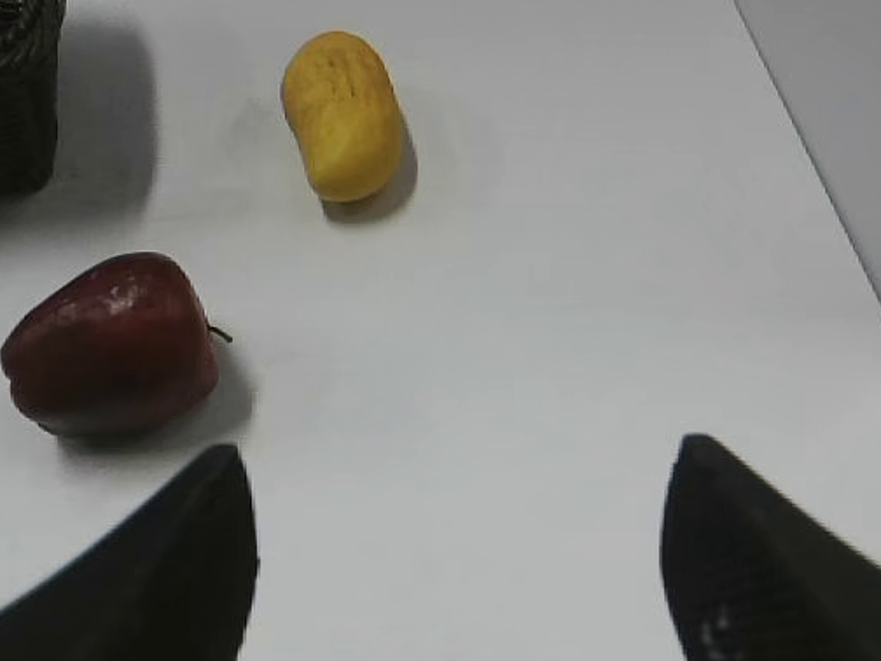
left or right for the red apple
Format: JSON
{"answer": "left"}
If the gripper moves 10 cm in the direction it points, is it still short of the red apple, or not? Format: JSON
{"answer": true}
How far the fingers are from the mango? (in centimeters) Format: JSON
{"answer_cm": 37.8}
